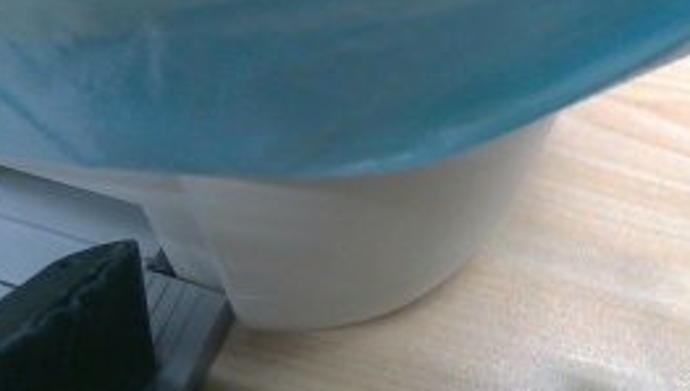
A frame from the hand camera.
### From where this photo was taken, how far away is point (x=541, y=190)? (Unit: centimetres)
13.5 cm.

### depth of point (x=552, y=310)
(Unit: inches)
It's about 4.6 in away.

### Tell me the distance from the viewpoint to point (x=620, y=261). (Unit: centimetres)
About 12.4 cm.

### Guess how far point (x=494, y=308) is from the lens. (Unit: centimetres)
Looks like 11.7 cm.

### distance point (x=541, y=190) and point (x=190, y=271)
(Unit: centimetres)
Looks like 8.4 cm.

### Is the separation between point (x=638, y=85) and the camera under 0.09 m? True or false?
false

